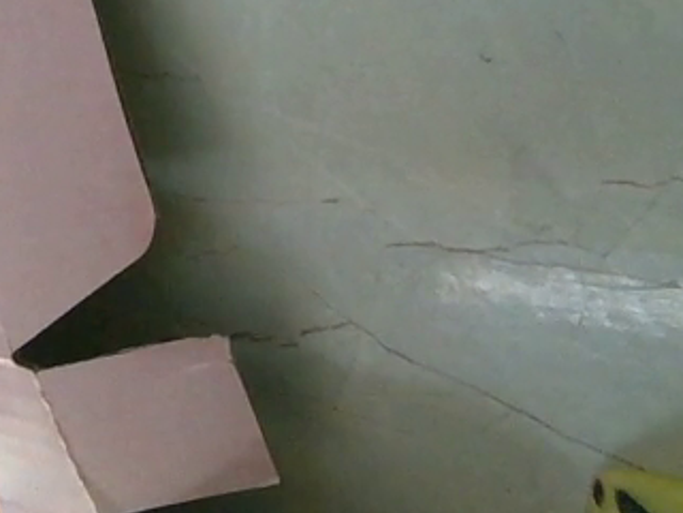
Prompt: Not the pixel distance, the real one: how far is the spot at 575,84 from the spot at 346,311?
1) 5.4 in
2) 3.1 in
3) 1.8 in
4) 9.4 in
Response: 3

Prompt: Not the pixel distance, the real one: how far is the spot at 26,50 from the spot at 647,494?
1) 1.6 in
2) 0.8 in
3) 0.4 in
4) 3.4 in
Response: 4

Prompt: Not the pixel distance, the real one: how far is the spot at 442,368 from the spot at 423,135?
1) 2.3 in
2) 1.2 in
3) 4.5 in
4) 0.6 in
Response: 2

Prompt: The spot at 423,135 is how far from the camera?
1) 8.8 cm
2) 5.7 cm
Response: 1

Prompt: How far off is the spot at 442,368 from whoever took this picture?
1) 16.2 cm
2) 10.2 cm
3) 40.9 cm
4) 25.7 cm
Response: 2

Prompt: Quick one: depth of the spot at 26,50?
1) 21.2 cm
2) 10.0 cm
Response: 2

